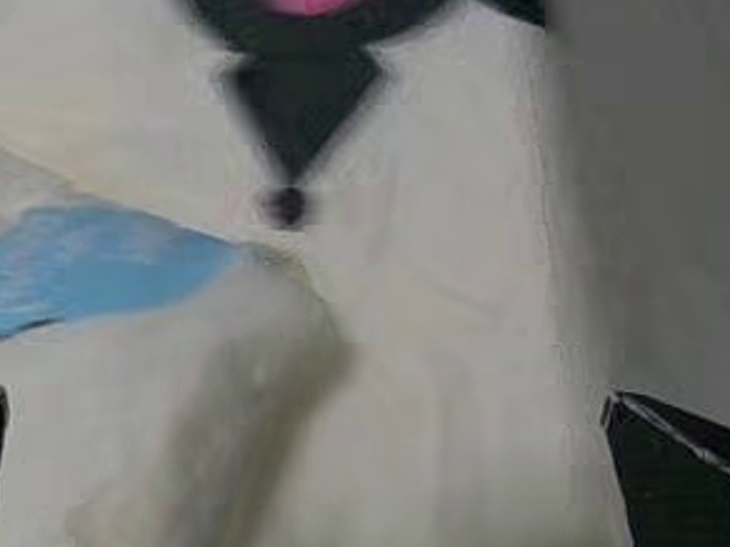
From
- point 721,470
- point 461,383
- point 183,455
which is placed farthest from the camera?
point 461,383

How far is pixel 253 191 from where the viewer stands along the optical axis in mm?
358

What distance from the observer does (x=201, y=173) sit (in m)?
0.363

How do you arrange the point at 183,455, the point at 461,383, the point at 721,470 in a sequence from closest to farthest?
the point at 721,470
the point at 183,455
the point at 461,383

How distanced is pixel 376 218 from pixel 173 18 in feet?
0.412

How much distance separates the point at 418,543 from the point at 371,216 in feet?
0.365

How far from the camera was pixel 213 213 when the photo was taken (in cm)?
35.5

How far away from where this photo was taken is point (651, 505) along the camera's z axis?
0.360ft

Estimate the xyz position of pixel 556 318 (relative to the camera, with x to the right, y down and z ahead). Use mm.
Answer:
(59, 14, 329)

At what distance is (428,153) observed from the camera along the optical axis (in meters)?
0.359

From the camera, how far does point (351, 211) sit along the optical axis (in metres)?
0.352

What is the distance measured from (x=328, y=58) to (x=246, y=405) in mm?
172

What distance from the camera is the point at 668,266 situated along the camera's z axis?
95.3cm

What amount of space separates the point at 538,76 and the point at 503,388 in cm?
12.0

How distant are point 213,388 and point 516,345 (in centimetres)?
11.8

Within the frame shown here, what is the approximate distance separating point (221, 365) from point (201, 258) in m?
0.031

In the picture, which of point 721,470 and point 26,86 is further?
point 26,86

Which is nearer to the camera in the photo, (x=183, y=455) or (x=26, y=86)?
(x=183, y=455)

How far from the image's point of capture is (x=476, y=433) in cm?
31.4

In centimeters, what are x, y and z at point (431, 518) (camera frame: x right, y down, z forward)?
(1.9, 7.2, 30.4)

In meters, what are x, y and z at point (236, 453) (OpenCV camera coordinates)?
(-0.033, 0.045, 0.253)

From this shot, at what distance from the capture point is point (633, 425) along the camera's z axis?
0.375ft

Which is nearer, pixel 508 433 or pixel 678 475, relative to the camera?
pixel 678 475
